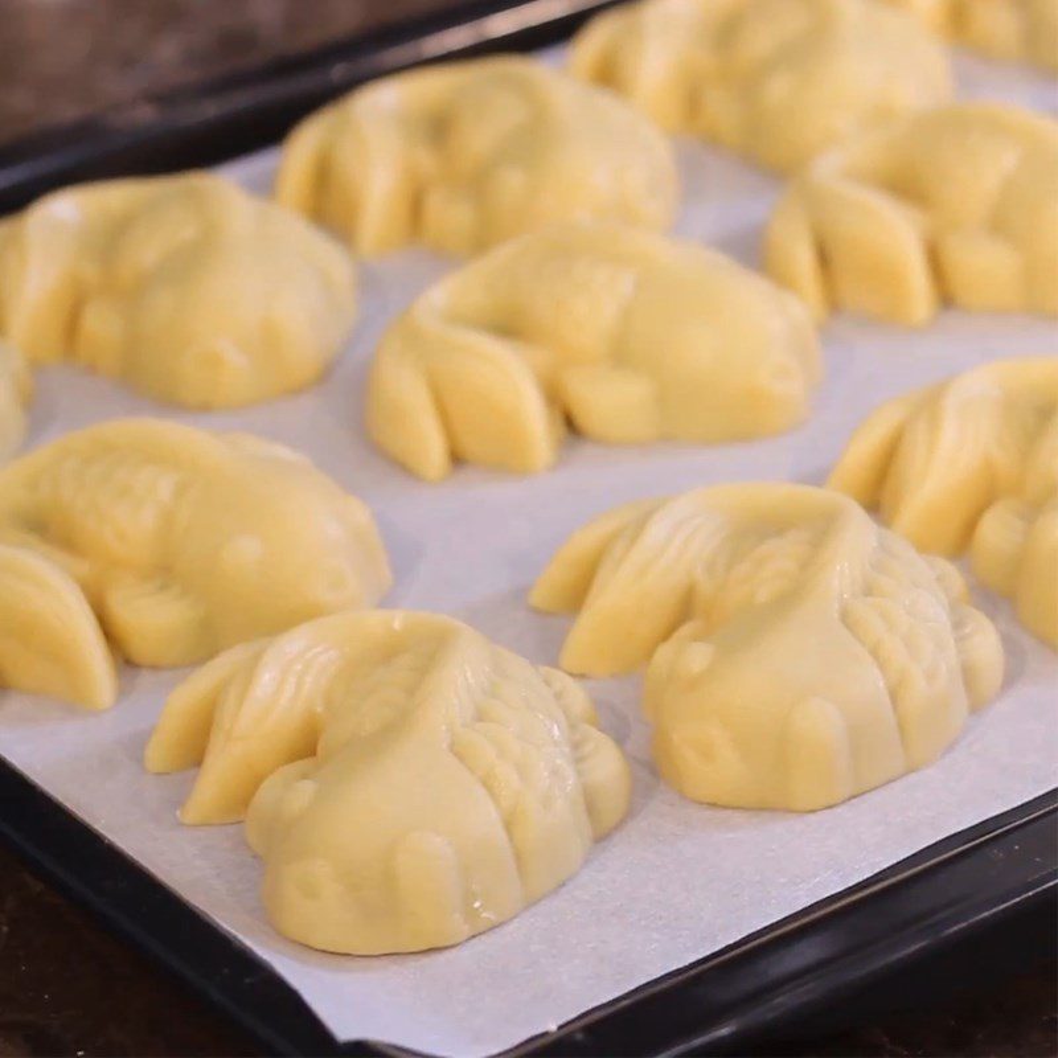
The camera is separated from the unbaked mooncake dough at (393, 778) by 475 millimeters.
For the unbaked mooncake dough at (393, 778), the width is 52 millimeters.
